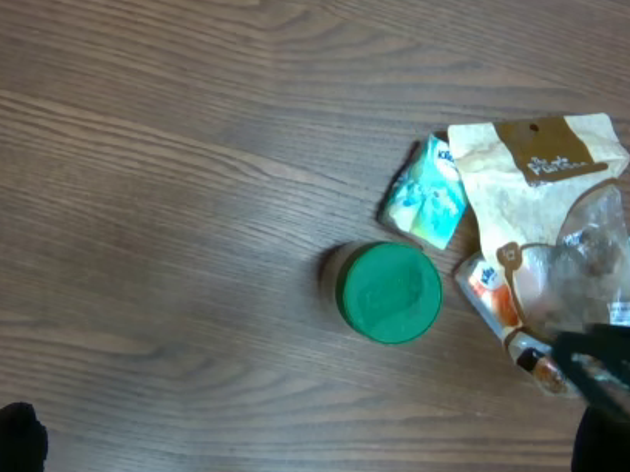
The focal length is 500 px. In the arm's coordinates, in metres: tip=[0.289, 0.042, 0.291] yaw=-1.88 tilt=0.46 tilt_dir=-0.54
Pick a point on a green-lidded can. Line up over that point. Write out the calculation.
Green-lidded can: at (383, 287)
Going straight down, the gripper lands at: (241, 297)
Gap right in the image: about 0.086 m
Gap up in the image: about 0.013 m
Image right, in the arm's axes = (cos(yaw), sin(yaw)) = (cos(-1.88), sin(-1.88)) = (-0.304, -0.953)
Image up, in the arm's axes = (-sin(yaw), cos(yaw)) = (0.953, -0.304)
Move = gap right * image right + gap up * image up = 0.086 * (-0.304, -0.953) + 0.013 * (0.953, -0.304) = (-0.014, -0.086) m
Goal = tip + move = (0.289, 0.042) + (-0.014, -0.086) = (0.275, -0.044) m
Distance to move = sqrt((-0.014)^2 + (-0.086)^2) = 0.087 m
Lined up before the move (within 0.02 m)? 0.087 >= 0.02, so no
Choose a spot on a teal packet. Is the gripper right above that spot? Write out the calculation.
Teal packet: at (428, 199)
Going straight down, the gripper lands at: (241, 297)
Gap right in the image: about 0.137 m
Gap up in the image: about 0.075 m
Image right, in the arm's axes = (cos(yaw), sin(yaw)) = (cos(-1.88), sin(-1.88)) = (-0.304, -0.953)
Image up, in the arm's axes = (-sin(yaw), cos(yaw)) = (0.953, -0.304)
Move = gap right * image right + gap up * image up = 0.137 * (-0.304, -0.953) + 0.075 * (0.953, -0.304) = (0.030, -0.153) m
Goal = tip + move = (0.289, 0.042) + (0.030, -0.153) = (0.319, -0.111) m
Distance to move = sqrt(0.030^2 + (-0.153)^2) = 0.156 m
Lined up (within 0.02 m)? 0.156 >= 0.02, so no
